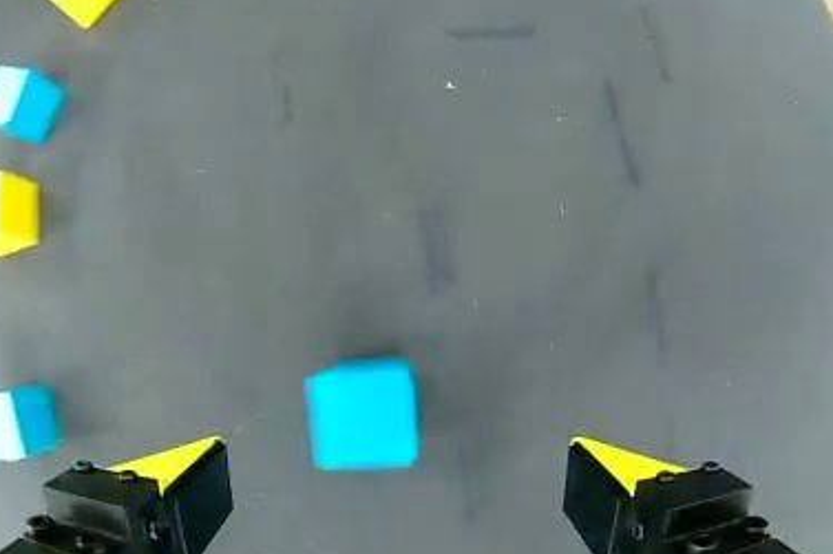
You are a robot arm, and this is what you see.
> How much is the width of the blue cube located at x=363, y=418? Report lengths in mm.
About 32 millimeters.
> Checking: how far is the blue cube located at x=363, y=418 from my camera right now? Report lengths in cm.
That's 13.5 centimeters.
